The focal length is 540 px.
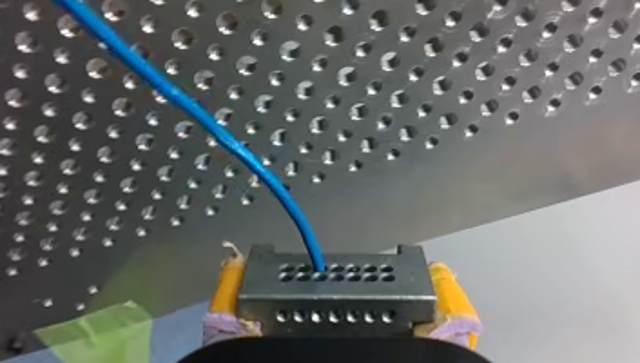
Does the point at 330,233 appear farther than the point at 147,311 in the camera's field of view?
No

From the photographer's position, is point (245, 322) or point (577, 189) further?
point (577, 189)

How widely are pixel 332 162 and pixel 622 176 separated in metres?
0.161

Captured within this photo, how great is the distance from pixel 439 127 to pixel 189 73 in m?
0.121

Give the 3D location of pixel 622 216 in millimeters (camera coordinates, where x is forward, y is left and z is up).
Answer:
(425, -237, -28)

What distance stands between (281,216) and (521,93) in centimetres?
13.7

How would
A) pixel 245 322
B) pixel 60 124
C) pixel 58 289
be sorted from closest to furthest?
1. pixel 245 322
2. pixel 60 124
3. pixel 58 289

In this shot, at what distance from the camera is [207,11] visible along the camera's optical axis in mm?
227

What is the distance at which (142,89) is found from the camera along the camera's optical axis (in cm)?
24.6

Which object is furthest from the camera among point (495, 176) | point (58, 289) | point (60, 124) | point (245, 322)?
point (58, 289)

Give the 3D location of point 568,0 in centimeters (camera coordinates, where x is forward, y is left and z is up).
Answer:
(23.5, -10.6, 7.7)

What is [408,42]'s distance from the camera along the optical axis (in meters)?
0.240

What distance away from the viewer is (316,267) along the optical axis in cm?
11.8

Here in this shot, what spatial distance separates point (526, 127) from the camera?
0.273 meters

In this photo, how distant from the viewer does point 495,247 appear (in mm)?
432

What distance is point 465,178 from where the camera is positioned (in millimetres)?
290

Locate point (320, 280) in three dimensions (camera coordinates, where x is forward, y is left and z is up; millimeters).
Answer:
(118, 0, -21)

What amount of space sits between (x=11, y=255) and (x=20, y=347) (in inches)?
3.15

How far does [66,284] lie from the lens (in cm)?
31.8

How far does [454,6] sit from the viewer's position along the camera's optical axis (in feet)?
0.762

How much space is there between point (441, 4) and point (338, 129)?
7.3cm

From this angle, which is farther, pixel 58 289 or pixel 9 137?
pixel 58 289

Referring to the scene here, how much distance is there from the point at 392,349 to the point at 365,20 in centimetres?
17.6
